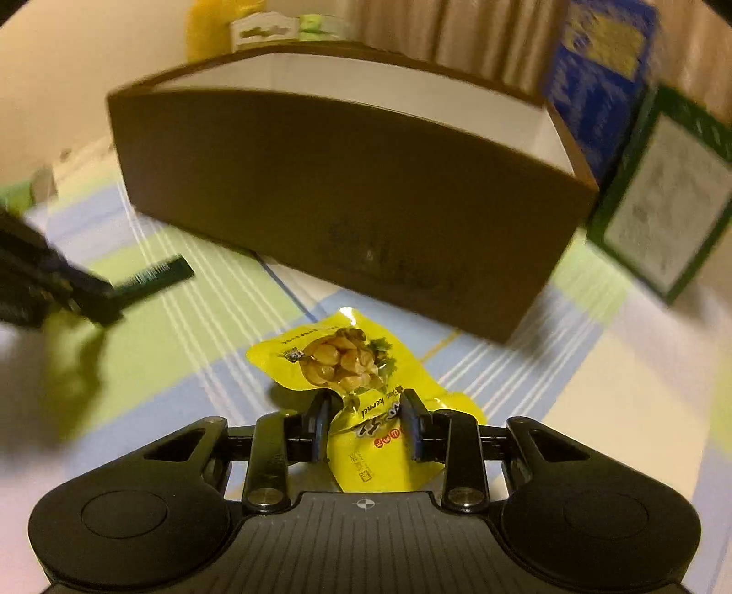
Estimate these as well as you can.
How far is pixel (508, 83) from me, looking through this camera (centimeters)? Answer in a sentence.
I'd estimate 96.8 cm.
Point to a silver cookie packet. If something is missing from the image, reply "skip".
skip
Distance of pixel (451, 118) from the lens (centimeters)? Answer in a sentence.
I'd say 31.2 cm.
